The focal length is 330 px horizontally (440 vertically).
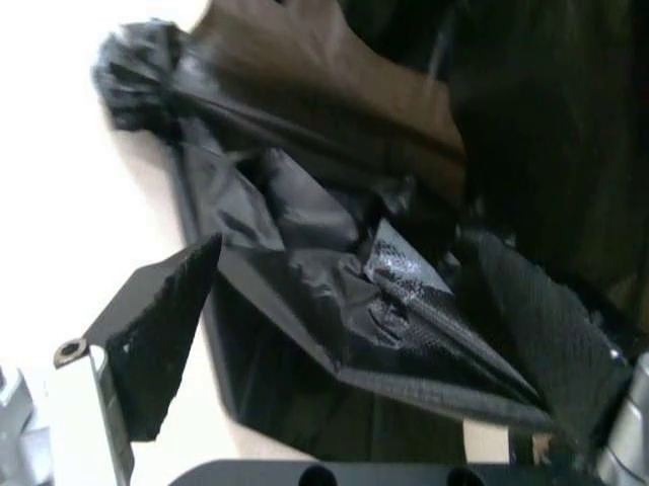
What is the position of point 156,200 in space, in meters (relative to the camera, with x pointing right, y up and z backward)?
(-0.129, 0.025, -0.252)

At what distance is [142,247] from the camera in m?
0.238

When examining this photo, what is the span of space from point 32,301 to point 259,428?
0.154 m

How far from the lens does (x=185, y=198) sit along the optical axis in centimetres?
24.1

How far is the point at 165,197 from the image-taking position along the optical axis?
256mm

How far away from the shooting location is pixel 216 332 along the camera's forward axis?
23.6 cm

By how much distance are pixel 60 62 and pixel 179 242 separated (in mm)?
130

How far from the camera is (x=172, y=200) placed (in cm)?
25.9

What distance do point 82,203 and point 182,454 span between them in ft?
0.480

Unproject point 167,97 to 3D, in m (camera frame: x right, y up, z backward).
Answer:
(-0.116, 0.081, -0.242)

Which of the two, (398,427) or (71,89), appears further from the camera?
(398,427)

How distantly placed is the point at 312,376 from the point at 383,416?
72 mm

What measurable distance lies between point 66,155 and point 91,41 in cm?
7.8

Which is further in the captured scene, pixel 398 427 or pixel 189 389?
pixel 398 427

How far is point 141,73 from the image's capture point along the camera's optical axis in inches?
9.46

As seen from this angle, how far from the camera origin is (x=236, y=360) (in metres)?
0.235

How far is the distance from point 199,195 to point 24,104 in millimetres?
126

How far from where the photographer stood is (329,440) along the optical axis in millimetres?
251

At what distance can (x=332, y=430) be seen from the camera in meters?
0.254

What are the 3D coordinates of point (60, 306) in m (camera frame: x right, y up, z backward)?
(-0.166, -0.030, -0.203)
